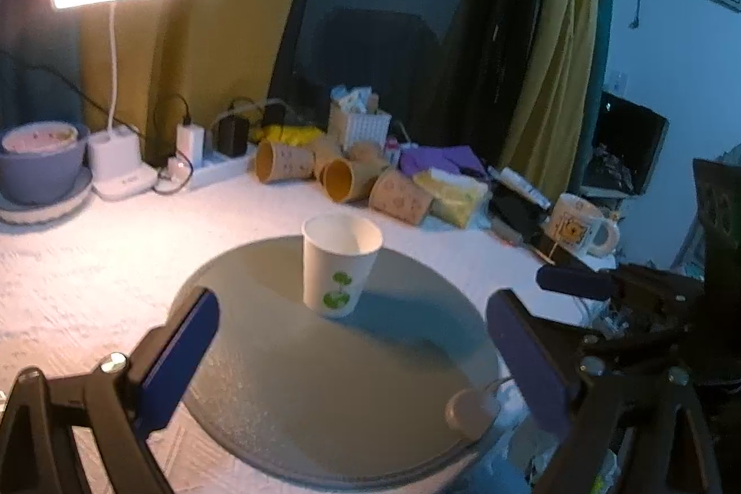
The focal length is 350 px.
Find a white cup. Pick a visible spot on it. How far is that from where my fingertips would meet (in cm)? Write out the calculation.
Where the fingertips would meet: at (349, 290), depth ≈ 13.1 cm
White cup: at (338, 239), depth ≈ 33.2 cm
Forward = object depth − fingertip depth = 33.2 − 13.1 = 20.1 cm
Right of the fingertips ≈ -1.1 cm
Down from the fingertips ≈ 0.2 cm
Distance = √(forward² + right² + down²) = √(20.1² + (-1.1)² + 0.2²) = 20.1 cm
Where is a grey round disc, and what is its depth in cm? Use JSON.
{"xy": [319, 402], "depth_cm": 22.5}
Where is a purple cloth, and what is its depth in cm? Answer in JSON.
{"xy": [451, 160], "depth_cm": 74.1}
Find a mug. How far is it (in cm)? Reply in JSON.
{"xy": [576, 221], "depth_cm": 49.6}
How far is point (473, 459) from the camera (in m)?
0.193
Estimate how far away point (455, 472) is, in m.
0.183
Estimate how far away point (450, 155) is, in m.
0.761
